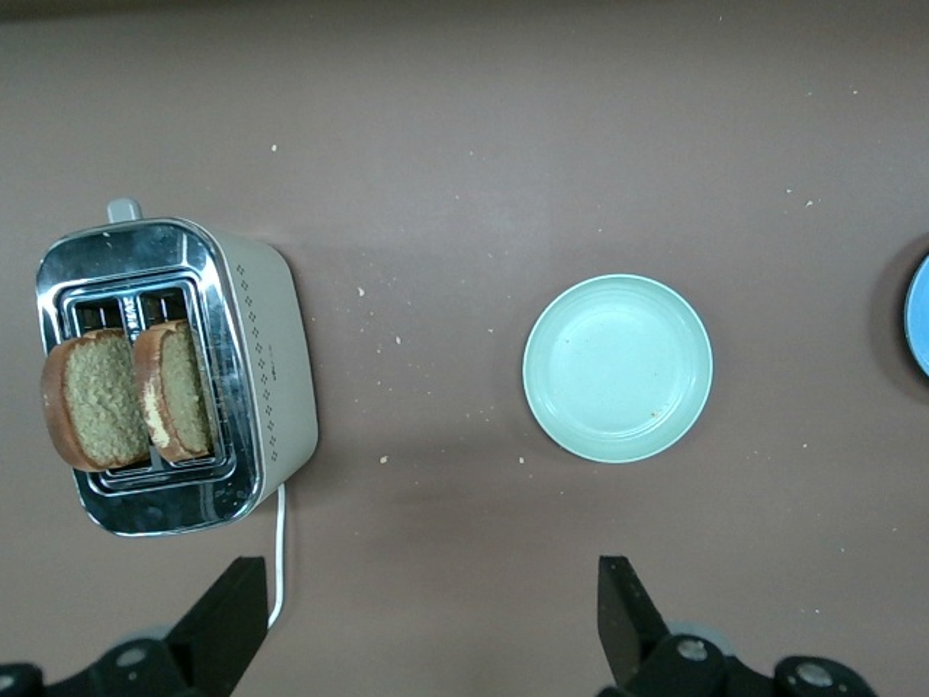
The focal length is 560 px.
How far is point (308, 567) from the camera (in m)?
0.629
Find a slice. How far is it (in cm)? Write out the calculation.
Pixel: (95, 421)
Opposite edges: (80, 337), (103, 469)
Size in the image = sqrt((103 - 80)^2 + (469 - 337)^2) = 134 px
Actual size: about 9.8 cm
Depth = focal length * actual size / size in the image = 560 * 9.8 / 134 = 41.0 cm
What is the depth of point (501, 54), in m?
0.578
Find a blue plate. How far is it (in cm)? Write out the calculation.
Pixel: (617, 362)
Opposite edges: (523, 368), (711, 368)
Size in the image = 711 - 523 = 188 px
Actual size: about 19.7 cm
Depth = focal length * actual size / size in the image = 560 * 19.7 / 188 = 58.7 cm
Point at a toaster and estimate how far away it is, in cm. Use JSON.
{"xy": [137, 272], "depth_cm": 42.1}
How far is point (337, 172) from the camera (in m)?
0.591
